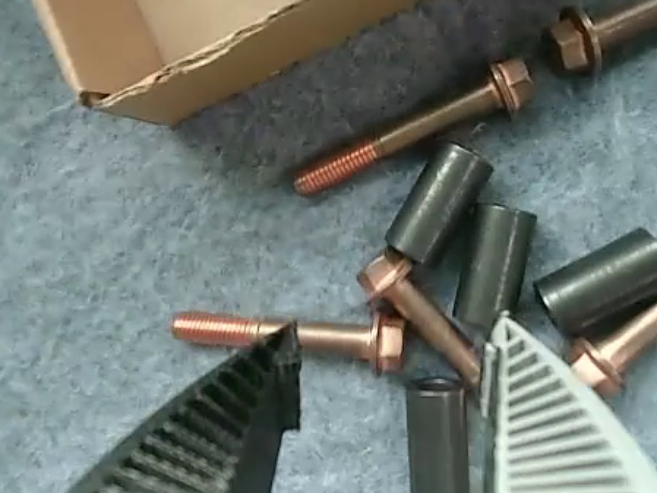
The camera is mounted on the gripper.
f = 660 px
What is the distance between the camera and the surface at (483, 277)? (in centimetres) 18.6 cm.
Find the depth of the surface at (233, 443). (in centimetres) 9.9 cm.
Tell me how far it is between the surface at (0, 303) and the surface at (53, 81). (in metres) 0.077 m.
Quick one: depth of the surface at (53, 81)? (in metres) 0.219 m.
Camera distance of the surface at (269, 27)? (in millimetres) 159 mm.
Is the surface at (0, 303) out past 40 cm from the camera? No.
